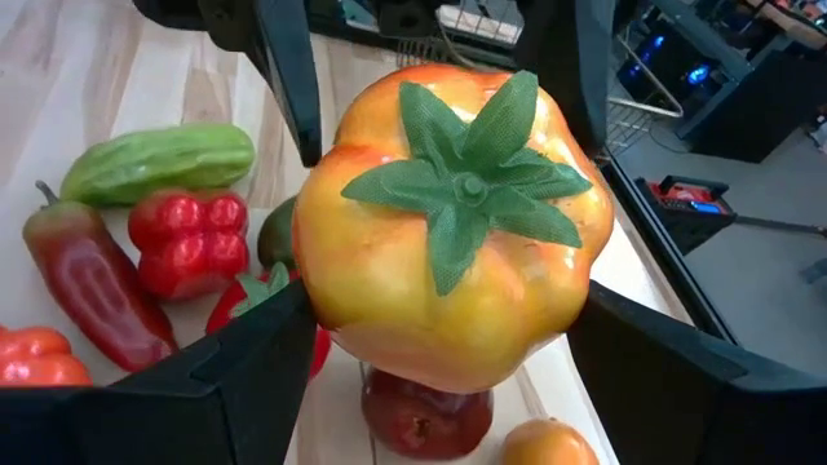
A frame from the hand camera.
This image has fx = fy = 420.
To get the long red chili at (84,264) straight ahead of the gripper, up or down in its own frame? down
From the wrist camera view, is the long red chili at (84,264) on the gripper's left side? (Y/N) Y
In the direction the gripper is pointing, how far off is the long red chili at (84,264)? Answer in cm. 10.7 cm
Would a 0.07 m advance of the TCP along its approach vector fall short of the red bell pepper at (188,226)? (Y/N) Y
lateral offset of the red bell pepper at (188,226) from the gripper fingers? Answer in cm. 12.8 cm left
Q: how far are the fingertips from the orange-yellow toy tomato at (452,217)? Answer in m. 0.035 m
